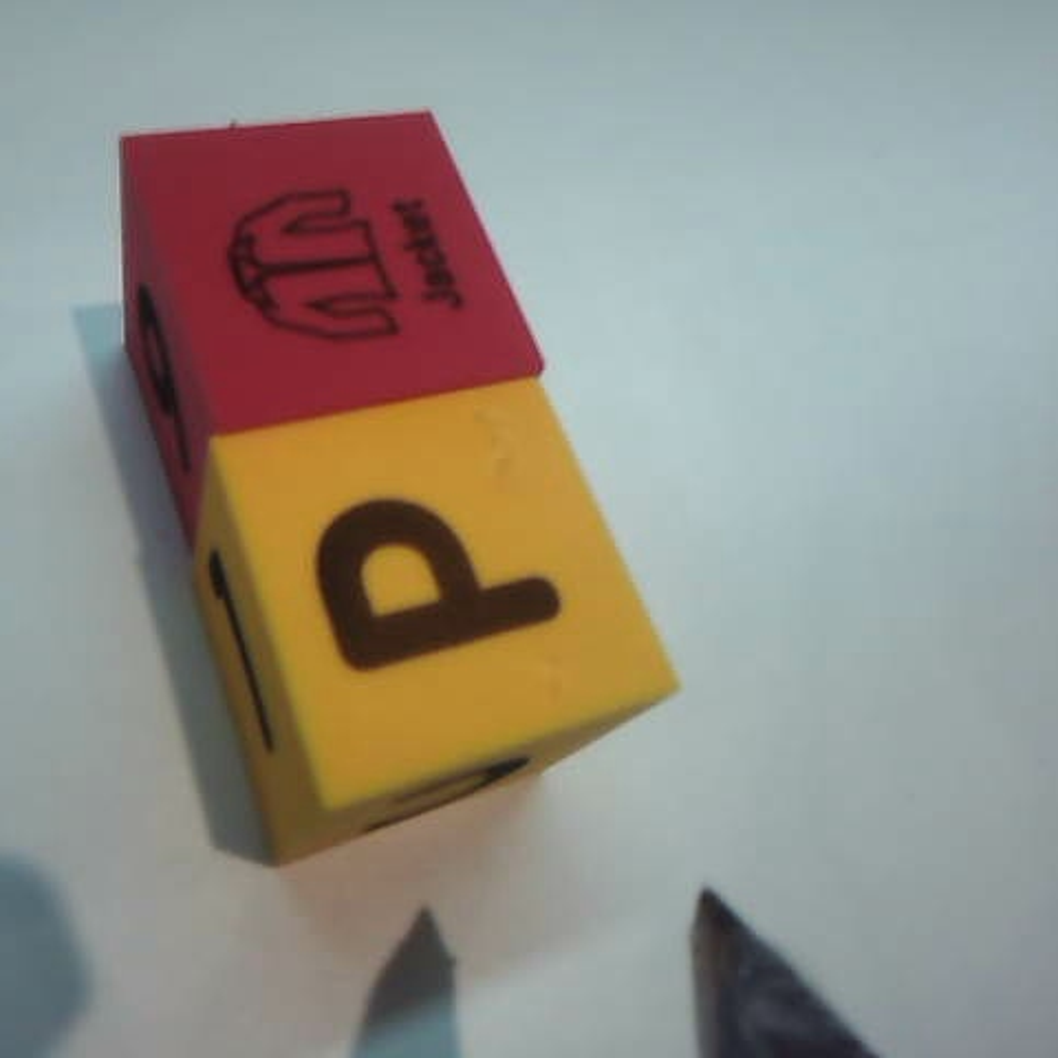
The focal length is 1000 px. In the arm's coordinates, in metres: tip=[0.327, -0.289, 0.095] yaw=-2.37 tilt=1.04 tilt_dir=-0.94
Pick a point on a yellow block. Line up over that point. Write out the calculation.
Yellow block: pixel (430, 629)
Going straight down, the gripper lands at: (252, 996)
Error right in the picture: about 0.014 m
Error up in the picture: about 0.038 m
Picture right, in the arm's axes = (cos(yaw), sin(yaw)) = (cos(-2.37), sin(-2.37)) = (-0.717, -0.697)
Picture up, in the arm's axes = (-sin(yaw), cos(yaw)) = (0.697, -0.717)
Move = error right * picture right + error up * picture up = 0.014 * (-0.717, -0.697) + 0.038 * (0.697, -0.717) = (0.016, -0.037) m
Goal = tip + move = (0.327, -0.289) + (0.016, -0.037) = (0.343, -0.326) m
Distance to move = sqrt(0.016^2 + (-0.037)^2) = 0.040 m
Lined up before moving (within 0.02 m)? 0.040 >= 0.02, so no
